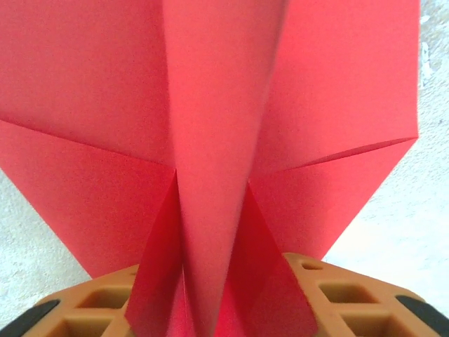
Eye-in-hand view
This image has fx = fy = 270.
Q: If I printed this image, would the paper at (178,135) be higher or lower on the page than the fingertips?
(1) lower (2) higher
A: 2
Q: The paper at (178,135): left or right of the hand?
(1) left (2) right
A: 1
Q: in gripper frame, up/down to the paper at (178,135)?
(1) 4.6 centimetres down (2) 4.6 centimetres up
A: 2
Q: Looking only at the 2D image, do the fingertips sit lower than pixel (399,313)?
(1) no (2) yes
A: 1
